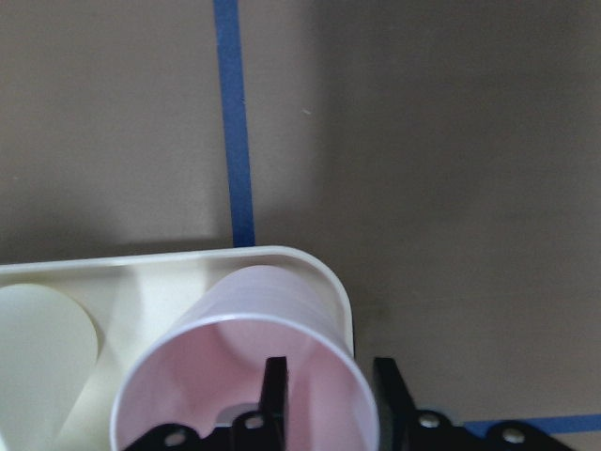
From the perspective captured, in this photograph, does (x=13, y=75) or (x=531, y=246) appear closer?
(x=13, y=75)

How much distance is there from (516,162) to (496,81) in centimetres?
3.7

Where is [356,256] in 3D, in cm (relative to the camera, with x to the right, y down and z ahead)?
(2.5, 1.3, 20.2)

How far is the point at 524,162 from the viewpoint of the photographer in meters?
0.194

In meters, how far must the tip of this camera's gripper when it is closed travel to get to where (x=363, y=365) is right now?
0.057

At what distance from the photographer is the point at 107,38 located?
179mm

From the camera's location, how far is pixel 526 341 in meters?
0.213

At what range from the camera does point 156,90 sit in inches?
7.24

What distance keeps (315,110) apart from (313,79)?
0.013 metres

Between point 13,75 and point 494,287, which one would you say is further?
point 494,287

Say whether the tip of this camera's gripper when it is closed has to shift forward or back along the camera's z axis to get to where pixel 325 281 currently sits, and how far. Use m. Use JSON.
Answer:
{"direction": "forward", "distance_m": 0.039}

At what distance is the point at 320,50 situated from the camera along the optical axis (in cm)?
18.3

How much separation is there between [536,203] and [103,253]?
0.199 metres

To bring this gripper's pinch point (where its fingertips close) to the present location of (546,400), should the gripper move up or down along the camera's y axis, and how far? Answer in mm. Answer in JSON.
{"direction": "down", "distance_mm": 30}

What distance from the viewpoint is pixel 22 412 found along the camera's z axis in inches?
5.28

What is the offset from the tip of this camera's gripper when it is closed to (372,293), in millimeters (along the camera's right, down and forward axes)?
(20, -26, 46)

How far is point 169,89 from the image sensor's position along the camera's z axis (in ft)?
0.604

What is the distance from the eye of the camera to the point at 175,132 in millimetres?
188

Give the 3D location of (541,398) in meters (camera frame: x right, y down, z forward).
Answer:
(0.121, 0.087, 0.220)

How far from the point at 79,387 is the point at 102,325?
0.095 ft

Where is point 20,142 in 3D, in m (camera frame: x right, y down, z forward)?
(-0.122, -0.037, 0.187)

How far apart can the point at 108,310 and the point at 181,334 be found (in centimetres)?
5.9

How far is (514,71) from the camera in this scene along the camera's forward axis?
186 mm
